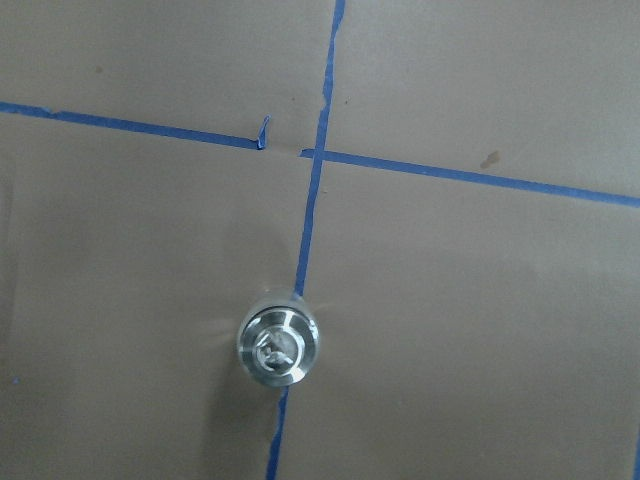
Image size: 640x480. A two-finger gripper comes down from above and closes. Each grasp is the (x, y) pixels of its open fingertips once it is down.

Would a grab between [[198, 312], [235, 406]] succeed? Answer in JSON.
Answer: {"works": false, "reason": "misses"}

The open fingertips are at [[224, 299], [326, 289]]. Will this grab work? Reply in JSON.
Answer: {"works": false, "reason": "slips"}

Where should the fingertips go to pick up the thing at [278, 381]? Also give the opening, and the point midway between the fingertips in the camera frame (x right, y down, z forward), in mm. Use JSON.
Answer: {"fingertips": [[226, 344], [328, 337]], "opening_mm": 81, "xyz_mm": [-34, 82, 370]}

